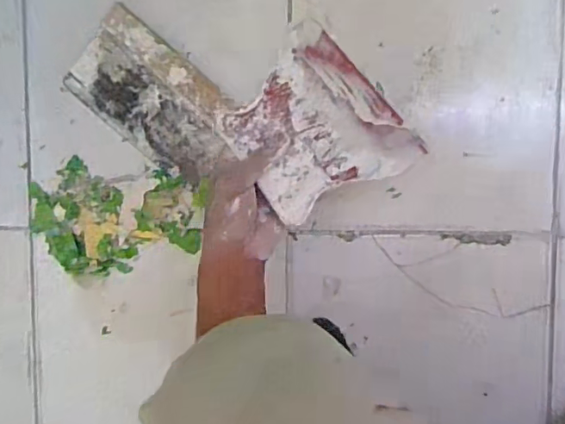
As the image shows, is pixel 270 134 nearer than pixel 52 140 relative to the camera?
Yes

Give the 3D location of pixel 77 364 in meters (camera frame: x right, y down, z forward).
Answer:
(-0.241, 0.179, 0.625)

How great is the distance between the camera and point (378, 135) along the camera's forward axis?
443 mm

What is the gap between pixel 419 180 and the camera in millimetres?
595

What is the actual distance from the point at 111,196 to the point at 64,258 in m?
0.091

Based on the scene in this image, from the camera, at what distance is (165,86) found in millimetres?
588

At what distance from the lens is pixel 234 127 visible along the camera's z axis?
49.1cm

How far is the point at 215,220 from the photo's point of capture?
448 millimetres

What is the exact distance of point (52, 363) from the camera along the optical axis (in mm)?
624

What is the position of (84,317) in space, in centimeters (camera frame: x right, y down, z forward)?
(-23.0, 12.3, 61.7)

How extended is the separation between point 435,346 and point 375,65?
321mm

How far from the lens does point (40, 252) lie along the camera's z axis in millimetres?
611

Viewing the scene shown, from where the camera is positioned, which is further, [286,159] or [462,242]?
[462,242]

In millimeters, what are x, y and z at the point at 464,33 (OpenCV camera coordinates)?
(199, -195, 578)

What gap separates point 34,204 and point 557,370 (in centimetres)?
62.3

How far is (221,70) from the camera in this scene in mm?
582

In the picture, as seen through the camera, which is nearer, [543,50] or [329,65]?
[329,65]

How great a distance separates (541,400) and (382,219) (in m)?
0.271

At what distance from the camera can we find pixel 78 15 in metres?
0.585

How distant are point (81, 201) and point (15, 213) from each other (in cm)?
8.7

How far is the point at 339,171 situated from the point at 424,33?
0.766 ft
